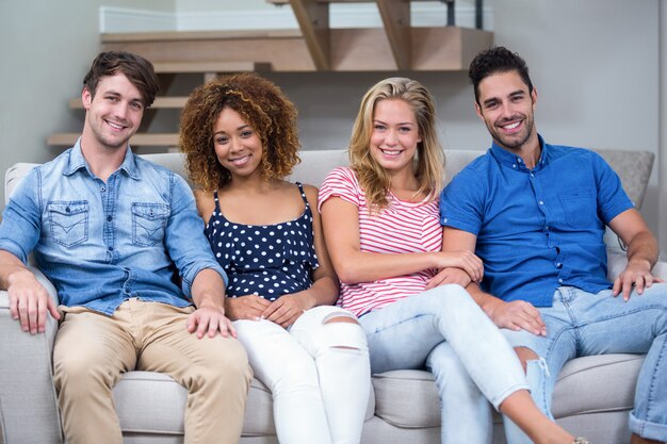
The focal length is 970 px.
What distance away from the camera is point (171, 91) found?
5031 millimetres

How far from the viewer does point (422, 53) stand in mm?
4352

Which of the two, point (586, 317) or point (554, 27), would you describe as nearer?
point (586, 317)

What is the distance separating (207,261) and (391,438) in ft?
2.02

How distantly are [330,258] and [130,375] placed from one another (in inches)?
25.1

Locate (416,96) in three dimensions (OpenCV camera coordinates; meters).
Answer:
(0.22, -0.33, 2.57)

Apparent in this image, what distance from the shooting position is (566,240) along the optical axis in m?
2.52

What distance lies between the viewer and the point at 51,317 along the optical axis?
2.13 meters

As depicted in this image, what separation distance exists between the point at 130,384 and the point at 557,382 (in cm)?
96

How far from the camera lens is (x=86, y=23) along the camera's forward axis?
462cm

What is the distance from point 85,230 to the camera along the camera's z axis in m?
2.36

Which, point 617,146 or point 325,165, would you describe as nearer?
point 325,165

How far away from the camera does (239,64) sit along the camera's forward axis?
175 inches

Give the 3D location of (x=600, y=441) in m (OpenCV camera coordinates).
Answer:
(0.63, 0.52, 2.29)

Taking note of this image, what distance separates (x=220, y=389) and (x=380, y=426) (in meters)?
0.41

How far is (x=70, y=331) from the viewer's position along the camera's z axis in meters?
2.14

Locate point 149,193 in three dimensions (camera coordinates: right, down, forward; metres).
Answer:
(-0.47, -0.07, 2.45)

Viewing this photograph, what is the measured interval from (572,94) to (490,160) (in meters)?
2.17

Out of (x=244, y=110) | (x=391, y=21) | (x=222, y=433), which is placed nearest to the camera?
(x=222, y=433)

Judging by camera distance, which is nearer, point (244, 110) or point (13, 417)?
point (13, 417)

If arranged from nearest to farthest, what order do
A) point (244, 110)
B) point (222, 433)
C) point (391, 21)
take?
1. point (222, 433)
2. point (244, 110)
3. point (391, 21)

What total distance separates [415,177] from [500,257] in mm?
330

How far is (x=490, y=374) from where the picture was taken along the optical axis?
2012 millimetres
